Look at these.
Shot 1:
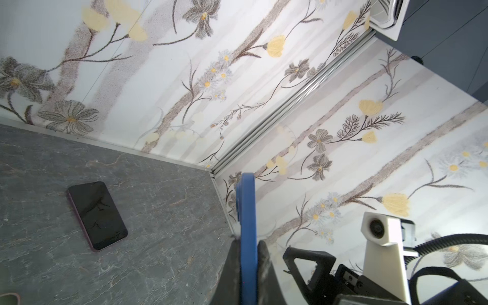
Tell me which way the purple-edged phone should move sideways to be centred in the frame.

Right

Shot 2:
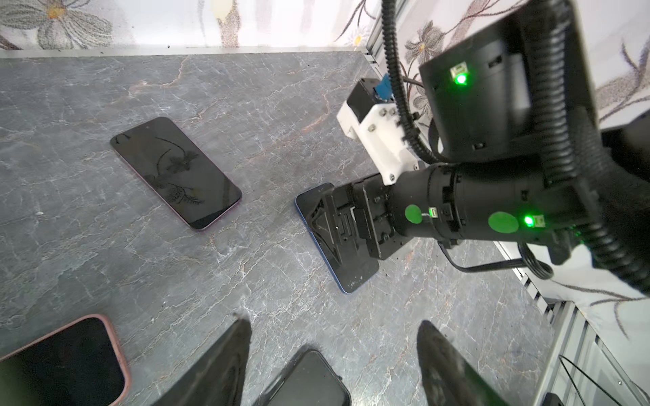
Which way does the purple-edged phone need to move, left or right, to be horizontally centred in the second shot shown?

Right

